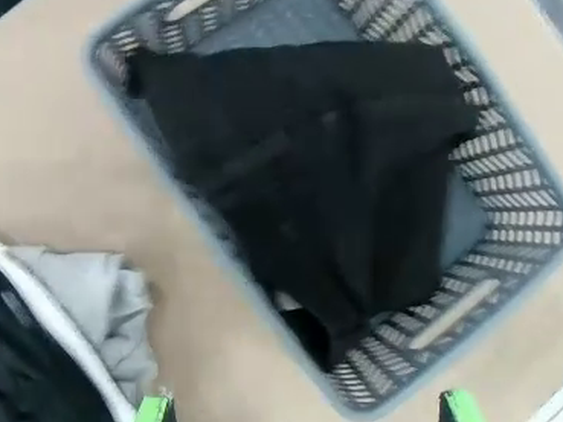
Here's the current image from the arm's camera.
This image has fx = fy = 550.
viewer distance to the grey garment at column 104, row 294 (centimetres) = 39
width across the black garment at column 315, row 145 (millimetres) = 171
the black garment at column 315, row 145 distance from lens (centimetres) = 32
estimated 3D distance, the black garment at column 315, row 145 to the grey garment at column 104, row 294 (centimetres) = 19
